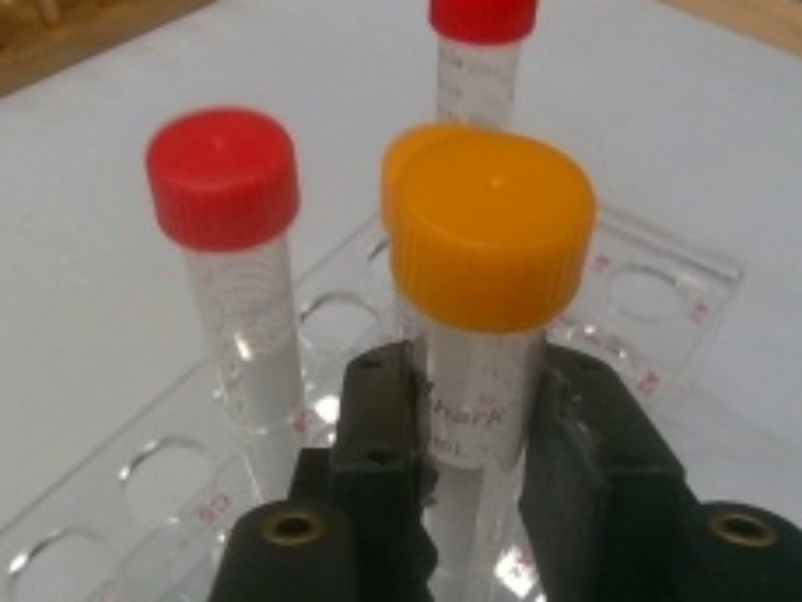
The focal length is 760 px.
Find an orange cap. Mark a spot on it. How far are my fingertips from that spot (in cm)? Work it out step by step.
Where the fingertips would meet: at (458, 414), depth ≈ 11.2 cm
Orange cap: at (488, 197), depth ≈ 6.4 cm
Forward = object depth − fingertip depth = 6.4 − 11.2 = -4.8 cm
Right of the fingertips ≈ -0.1 cm
Down from the fingertips ≈ -2.1 cm
Straight-line distance = √(forward² + right² + down²) = √((-4.8)² + (-0.1)² + (-2.1)²) = 5.2 cm
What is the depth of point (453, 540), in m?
0.103
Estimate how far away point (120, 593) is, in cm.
12.6
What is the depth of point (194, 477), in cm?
14.1
